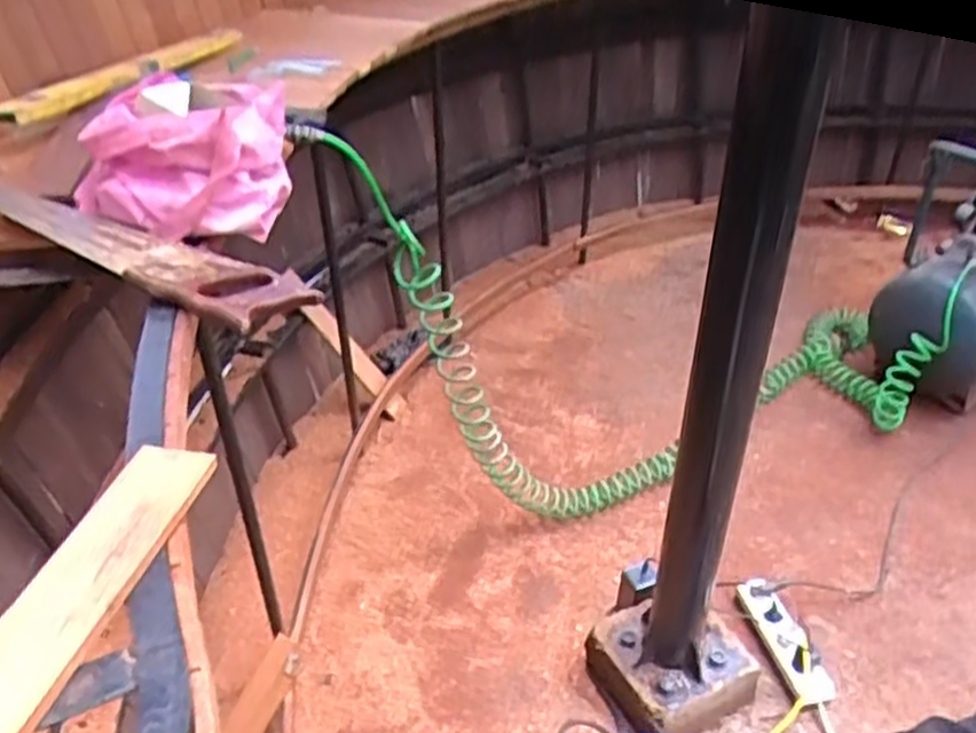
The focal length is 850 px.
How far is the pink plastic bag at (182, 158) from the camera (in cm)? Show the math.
Edges: (75, 188), (292, 188)
Actual size ≈ 25.6 cm
Size in the image = 292 - 75 = 217 px
Depth = focal length · actual size / size in the image = 850 · 25.6 / 217 = 100.3 cm
